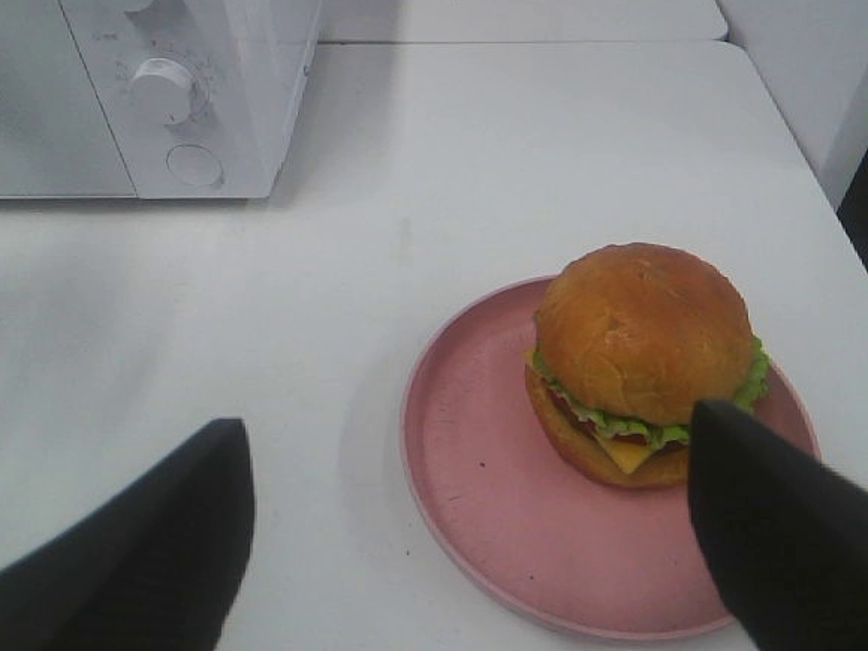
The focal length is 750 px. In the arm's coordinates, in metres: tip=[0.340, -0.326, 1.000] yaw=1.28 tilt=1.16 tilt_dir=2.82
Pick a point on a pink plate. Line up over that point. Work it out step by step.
Pink plate: pixel (596, 560)
Spot straight below the gripper: below the image
Offset right in the image: about 0.079 m
Offset up in the image: about 0.101 m
Image right, in the arm's axes = (cos(yaw), sin(yaw)) = (cos(1.28), sin(1.28)) = (0.287, 0.958)
Image up, in the arm's axes = (-sin(yaw), cos(yaw)) = (-0.958, 0.287)
Move = offset right * image right + offset up * image up = 0.079 * (0.287, 0.958) + 0.101 * (-0.958, 0.287) = (-0.074, 0.105) m
Target = tip + move = (0.340, -0.326) + (-0.074, 0.105) = (0.266, -0.221) m
Distance to move = sqrt((-0.074)^2 + 0.105^2) = 0.128 m
Lined up already (within 0.02 m)? 0.128 >= 0.02, so no
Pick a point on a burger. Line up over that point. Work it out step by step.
Burger: pixel (645, 335)
Spot straight below the gripper: below the image
Offset right in the image: about 0.090 m
Offset up in the image: about 0.160 m
Image right, in the arm's axes = (cos(yaw), sin(yaw)) = (cos(1.28), sin(1.28)) = (0.287, 0.958)
Image up, in the arm's axes = (-sin(yaw), cos(yaw)) = (-0.958, 0.287)
Move = offset right * image right + offset up * image up = 0.090 * (0.287, 0.958) + 0.160 * (-0.958, 0.287) = (-0.127, 0.132) m
Target = tip + move = (0.340, -0.326) + (-0.127, 0.132) = (0.213, -0.194) m
Distance to move = sqrt((-0.127)^2 + 0.132^2) = 0.183 m
Lined up already (within 0.02 m)? 0.183 >= 0.02, so no
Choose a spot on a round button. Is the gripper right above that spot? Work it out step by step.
Round button: pixel (193, 163)
Spot straight below the gripper: below the image
Offset right in the image: about -0.161 m
Offset up in the image: about 0.350 m
Image right, in the arm's axes = (cos(yaw), sin(yaw)) = (cos(1.28), sin(1.28)) = (0.287, 0.958)
Image up, in the arm's axes = (-sin(yaw), cos(yaw)) = (-0.958, 0.287)
Move = offset right * image right + offset up * image up = -0.161 * (0.287, 0.958) + 0.350 * (-0.958, 0.287) = (-0.382, -0.054) m
Target = tip + move = (0.340, -0.326) + (-0.382, -0.054) = (-0.042, -0.380) m
Distance to move = sqrt((-0.382)^2 + (-0.054)^2) = 0.386 m
Lined up (within 0.02 m)? 0.386 >= 0.02, so no
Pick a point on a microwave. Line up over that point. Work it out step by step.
Microwave: pixel (147, 56)
Spot straight below the gripper: below the image
Offset right in the image: about -0.173 m
Offset up in the image: about 0.347 m
Image right, in the arm's axes = (cos(yaw), sin(yaw)) = (cos(1.28), sin(1.28)) = (0.287, 0.958)
Image up, in the arm's axes = (-sin(yaw), cos(yaw)) = (-0.958, 0.287)
Move = offset right * image right + offset up * image up = -0.173 * (0.287, 0.958) + 0.347 * (-0.958, 0.287) = (-0.382, -0.066) m
Target = tip + move = (0.340, -0.326) + (-0.382, -0.066) = (-0.042, -0.392) m
Distance to move = sqrt((-0.382)^2 + (-0.066)^2) = 0.388 m
Lined up already (within 0.02 m)? 0.388 >= 0.02, so no
